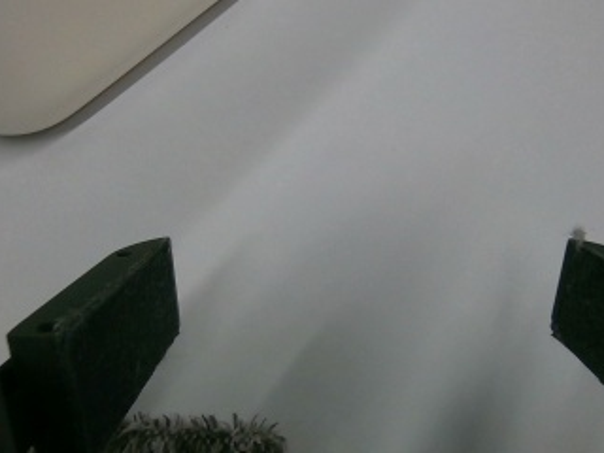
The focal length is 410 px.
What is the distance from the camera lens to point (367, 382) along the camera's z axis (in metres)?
0.12

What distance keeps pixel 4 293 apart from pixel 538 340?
7.33 inches

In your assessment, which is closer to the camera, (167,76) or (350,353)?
(350,353)

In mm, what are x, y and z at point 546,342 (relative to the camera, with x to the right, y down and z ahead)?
(77, 37, 124)

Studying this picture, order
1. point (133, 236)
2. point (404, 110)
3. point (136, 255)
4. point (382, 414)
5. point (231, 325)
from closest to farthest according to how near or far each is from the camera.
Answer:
point (136, 255), point (382, 414), point (231, 325), point (133, 236), point (404, 110)

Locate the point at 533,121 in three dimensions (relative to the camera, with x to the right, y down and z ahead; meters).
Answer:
(0.101, -0.046, 0.171)

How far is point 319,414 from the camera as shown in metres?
0.12

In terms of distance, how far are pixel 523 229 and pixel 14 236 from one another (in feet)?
0.65

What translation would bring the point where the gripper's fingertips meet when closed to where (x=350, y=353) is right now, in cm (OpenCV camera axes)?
(-0.2, 3.3, 1.7)

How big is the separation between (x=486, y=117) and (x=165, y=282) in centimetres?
15.2

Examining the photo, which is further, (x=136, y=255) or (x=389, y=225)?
(x=389, y=225)

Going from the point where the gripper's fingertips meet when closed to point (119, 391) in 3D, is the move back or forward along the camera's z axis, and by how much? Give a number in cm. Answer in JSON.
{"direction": "back", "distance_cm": 3.9}

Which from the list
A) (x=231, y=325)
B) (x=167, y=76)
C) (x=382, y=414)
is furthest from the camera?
(x=167, y=76)

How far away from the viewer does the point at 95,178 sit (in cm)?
18.1

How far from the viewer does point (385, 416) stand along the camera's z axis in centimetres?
11.9

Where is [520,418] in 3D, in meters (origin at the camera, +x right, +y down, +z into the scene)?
(0.063, 0.055, 0.114)

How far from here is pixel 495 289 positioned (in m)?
0.14

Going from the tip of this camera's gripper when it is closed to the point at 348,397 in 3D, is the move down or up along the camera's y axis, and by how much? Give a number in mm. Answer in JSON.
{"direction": "down", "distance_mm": 44}

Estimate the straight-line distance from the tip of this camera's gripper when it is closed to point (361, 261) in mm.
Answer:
34

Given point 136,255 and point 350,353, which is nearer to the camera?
point 136,255

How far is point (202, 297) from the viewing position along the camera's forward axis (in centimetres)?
14.6

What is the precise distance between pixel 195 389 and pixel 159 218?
0.07m

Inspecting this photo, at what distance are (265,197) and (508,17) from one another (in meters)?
0.17

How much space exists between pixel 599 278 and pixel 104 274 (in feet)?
0.31

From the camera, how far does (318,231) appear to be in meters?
0.15

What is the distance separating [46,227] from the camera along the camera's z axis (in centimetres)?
17.0

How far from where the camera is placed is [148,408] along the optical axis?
128 millimetres
